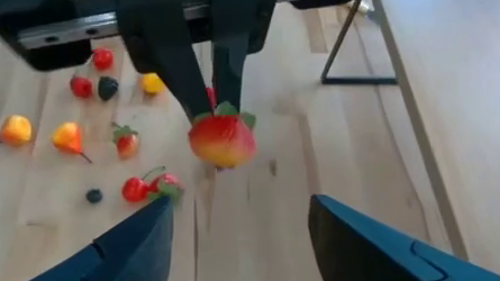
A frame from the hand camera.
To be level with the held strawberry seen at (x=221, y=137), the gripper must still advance 1.4 in.
